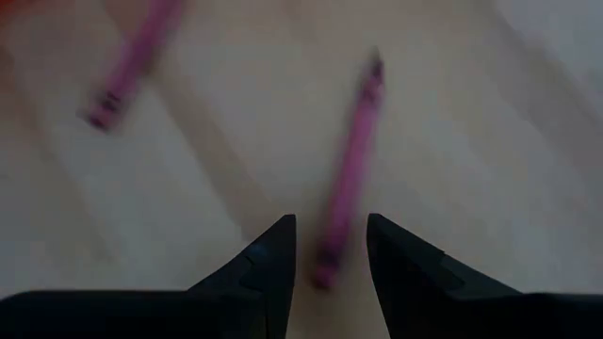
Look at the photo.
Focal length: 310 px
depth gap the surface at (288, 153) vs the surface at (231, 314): 8 centimeters
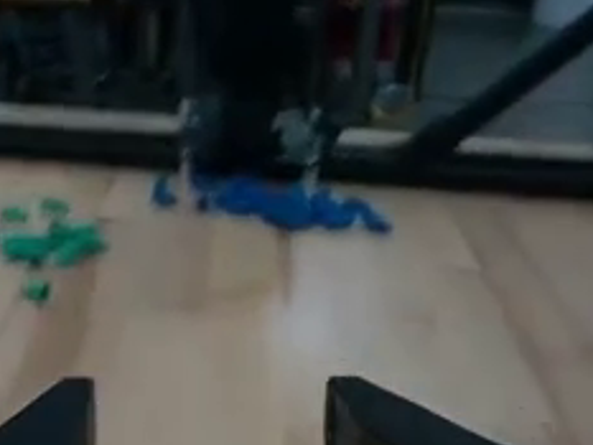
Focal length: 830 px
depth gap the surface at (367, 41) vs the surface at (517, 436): 284 centimeters
